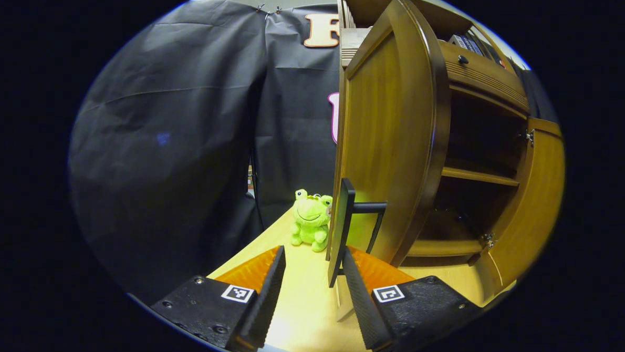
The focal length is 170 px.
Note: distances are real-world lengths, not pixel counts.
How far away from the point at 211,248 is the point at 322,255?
503 millimetres

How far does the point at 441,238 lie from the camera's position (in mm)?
395

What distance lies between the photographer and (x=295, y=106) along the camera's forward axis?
2.310ft

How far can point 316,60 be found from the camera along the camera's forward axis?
0.622 m

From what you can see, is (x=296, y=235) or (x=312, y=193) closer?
(x=296, y=235)

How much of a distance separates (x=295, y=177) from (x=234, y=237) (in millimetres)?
466

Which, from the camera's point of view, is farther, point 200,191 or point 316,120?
point 316,120

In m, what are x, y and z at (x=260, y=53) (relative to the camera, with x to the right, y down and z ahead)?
(-0.238, -0.620, 0.533)

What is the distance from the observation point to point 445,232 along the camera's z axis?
42.2 centimetres

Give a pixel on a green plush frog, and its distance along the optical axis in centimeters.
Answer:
(310, 219), 52.1 centimeters

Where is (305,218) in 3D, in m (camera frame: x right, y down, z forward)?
(-0.023, 0.153, 0.521)

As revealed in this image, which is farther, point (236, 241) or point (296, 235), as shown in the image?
point (236, 241)

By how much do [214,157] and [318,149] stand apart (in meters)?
0.458

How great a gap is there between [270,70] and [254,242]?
2.755 feet

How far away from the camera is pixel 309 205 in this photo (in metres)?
0.529

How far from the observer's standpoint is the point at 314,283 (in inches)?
15.98

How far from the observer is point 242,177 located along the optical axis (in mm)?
693

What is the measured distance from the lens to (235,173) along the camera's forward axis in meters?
0.640
